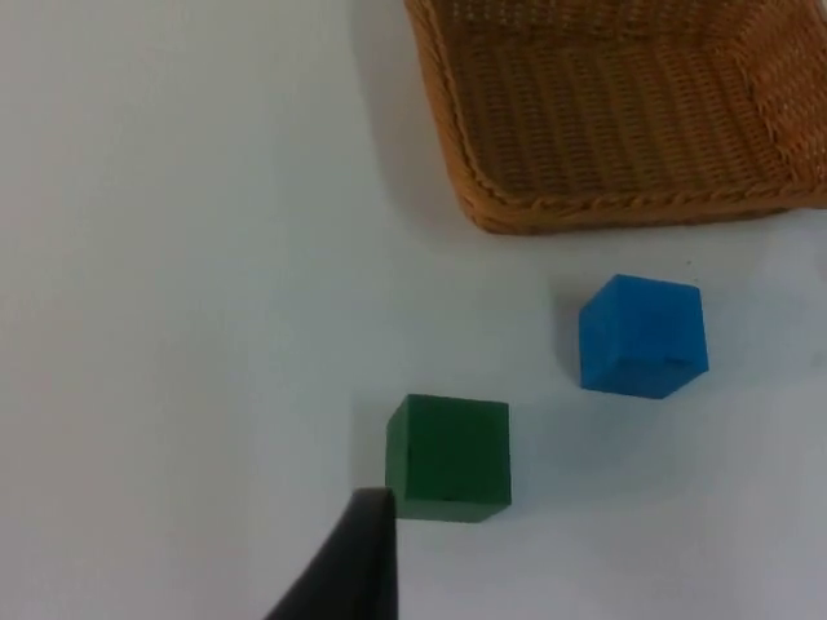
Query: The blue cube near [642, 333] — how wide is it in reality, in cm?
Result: 6.7
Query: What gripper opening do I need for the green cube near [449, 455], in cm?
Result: 6.1
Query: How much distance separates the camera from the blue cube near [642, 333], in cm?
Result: 41.1
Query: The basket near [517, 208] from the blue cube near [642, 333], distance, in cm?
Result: 9.2
